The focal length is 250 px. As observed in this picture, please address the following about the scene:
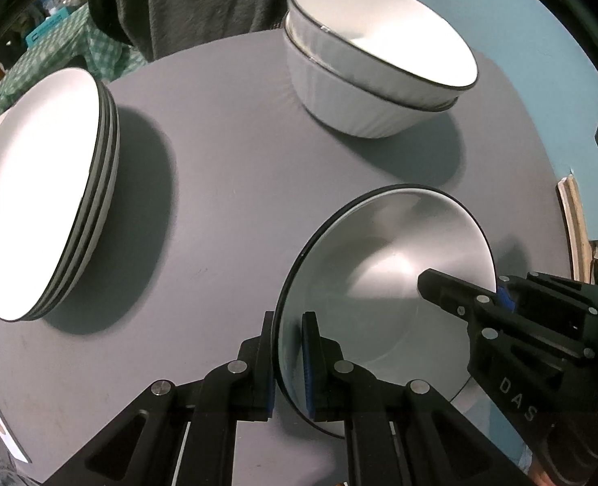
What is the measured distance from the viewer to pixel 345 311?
13.4 cm

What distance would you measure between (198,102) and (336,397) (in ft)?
0.65

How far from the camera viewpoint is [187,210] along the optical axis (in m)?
0.15

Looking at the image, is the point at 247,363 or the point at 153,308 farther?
the point at 153,308

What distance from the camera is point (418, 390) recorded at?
0.202 feet

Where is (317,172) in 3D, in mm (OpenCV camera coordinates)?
(13, -47, 162)

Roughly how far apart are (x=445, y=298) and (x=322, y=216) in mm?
90

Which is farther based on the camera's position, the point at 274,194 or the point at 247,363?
the point at 274,194

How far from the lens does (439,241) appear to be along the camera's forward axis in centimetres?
11.5

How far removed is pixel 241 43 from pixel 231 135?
10.7cm

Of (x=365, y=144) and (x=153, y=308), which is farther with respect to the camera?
(x=365, y=144)

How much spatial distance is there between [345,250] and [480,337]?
0.267 ft

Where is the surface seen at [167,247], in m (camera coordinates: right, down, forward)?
(-0.083, 0.002, 0.142)

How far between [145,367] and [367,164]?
0.697 ft

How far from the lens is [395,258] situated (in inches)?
5.25

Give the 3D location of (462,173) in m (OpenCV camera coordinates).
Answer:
(0.149, -0.065, 0.185)

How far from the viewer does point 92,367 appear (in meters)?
0.12

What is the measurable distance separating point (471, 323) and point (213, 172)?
167 millimetres

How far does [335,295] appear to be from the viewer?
0.439 ft

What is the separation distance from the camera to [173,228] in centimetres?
14.4

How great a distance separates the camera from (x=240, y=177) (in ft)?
0.50
